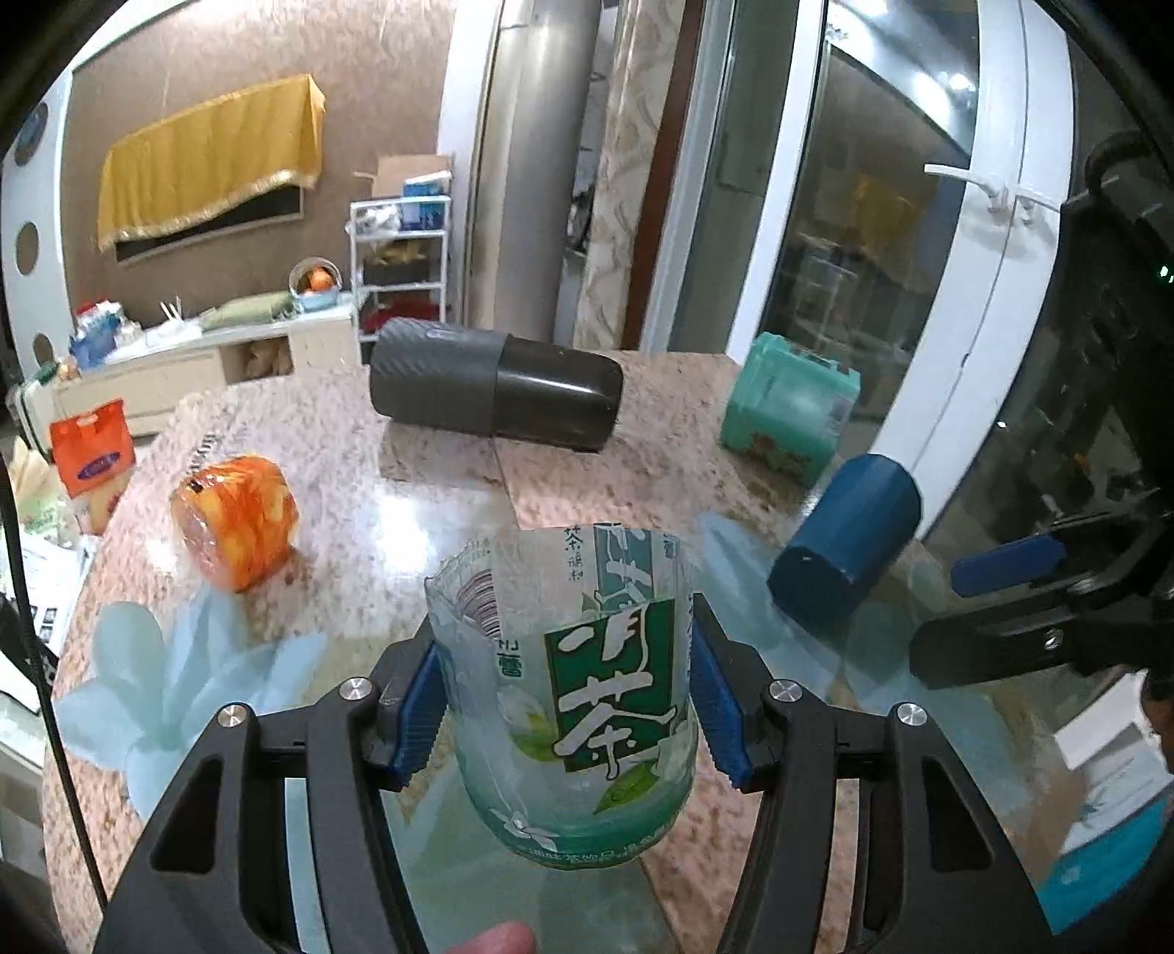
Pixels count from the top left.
the big grey flask at (496, 390) physical width: 74 millimeters
the orange patterned cup at (235, 518) distance to camera: 171 millimeters
the big grey flask at (496, 390) range from camera: 290 millimeters
